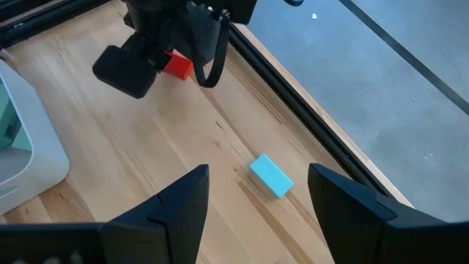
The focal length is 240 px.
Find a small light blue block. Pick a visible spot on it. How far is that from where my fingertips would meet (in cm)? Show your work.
Where the fingertips would meet: at (262, 172), depth ≈ 10.9 cm
Small light blue block: at (264, 168), depth ≈ 33.7 cm
Forward = object depth − fingertip depth = 33.7 − 10.9 = 22.8 cm
Right of the fingertips ≈ 2.6 cm
Down from the fingertips ≈ 3.3 cm
Straight-line distance = √(forward² + right² + down²) = √(22.8² + 2.6² + 3.3²) = 23.2 cm
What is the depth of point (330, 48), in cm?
151.4
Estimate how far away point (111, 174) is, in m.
0.334
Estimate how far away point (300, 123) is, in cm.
37.9
